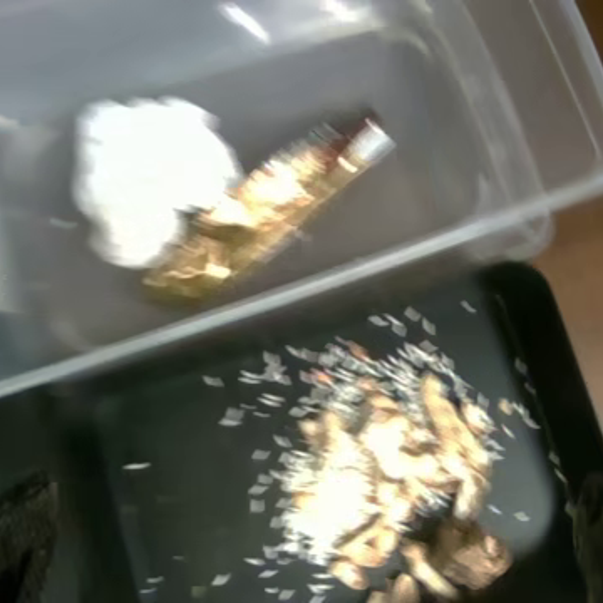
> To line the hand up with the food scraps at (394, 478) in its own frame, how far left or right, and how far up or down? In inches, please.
1.7 right and 5.7 down
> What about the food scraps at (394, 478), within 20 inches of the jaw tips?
yes
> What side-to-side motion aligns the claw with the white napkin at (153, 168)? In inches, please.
3.4 left
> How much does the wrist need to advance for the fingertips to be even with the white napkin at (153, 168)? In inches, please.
8.5
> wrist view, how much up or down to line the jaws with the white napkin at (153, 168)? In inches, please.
0.6 up
